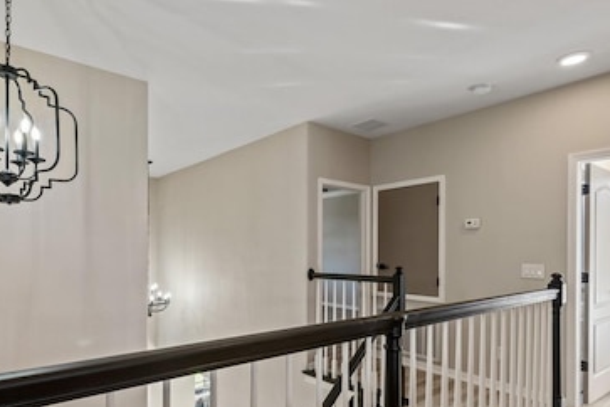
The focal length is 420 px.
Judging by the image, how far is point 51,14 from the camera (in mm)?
2390

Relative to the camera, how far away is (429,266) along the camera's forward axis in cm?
454

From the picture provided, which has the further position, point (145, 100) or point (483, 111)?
point (483, 111)

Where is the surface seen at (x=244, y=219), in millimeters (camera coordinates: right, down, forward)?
(-752, 213, 4964)

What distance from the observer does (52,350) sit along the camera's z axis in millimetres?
2586

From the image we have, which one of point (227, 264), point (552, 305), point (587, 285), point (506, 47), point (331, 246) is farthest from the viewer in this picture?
point (331, 246)

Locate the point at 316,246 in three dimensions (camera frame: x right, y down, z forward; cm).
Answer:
(9, 45, 423)

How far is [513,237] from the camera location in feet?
12.8

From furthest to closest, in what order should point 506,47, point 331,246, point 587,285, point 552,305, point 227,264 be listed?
point 331,246, point 227,264, point 587,285, point 506,47, point 552,305

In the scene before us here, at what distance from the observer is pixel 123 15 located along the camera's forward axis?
2431 mm

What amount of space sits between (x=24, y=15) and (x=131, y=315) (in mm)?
2036

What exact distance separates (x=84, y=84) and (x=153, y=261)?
14.2 feet

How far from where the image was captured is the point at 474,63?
3286 millimetres

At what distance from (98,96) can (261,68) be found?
1.21 m

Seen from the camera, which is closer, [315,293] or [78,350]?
[78,350]

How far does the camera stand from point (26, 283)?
8.28 ft

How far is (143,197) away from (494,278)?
3.16 metres

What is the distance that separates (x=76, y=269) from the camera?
2759 millimetres

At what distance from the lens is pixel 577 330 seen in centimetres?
356

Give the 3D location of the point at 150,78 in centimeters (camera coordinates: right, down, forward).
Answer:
(-120, -94, 321)

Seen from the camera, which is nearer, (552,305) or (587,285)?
(552,305)

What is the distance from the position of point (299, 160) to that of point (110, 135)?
1.91 metres

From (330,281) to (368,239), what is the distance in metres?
0.89
